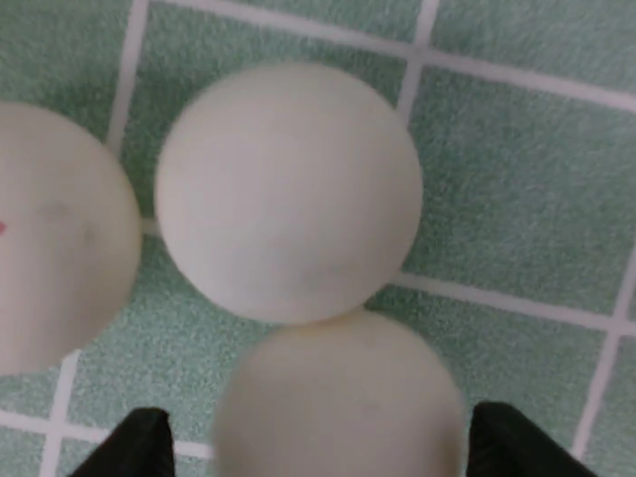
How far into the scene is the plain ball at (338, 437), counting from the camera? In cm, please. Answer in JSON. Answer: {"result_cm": 11.0}
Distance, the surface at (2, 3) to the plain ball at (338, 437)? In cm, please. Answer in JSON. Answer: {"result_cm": 9.0}
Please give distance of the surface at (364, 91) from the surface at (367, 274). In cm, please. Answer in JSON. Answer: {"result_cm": 2.6}
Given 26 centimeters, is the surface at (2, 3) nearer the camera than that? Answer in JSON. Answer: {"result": true}
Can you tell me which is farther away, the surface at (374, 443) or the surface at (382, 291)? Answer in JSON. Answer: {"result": "surface at (382, 291)"}
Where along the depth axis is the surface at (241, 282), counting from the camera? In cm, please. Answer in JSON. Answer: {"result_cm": 11.3}
